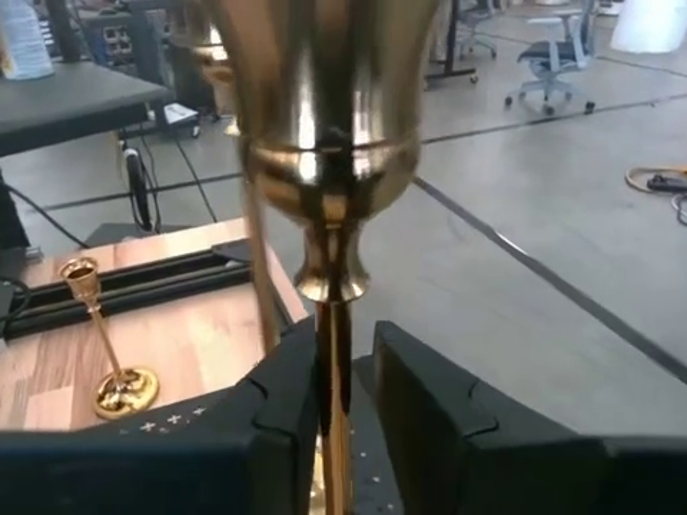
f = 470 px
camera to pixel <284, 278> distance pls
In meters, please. around 0.60 m
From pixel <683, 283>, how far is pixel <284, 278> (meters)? around 1.99 m
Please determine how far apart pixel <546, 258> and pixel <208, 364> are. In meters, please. around 1.91 m
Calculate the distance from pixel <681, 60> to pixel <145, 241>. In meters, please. around 5.35 m
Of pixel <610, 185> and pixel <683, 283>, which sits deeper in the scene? pixel <610, 185>
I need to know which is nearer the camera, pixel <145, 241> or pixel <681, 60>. pixel <145, 241>
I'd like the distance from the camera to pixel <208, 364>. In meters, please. around 0.49 m
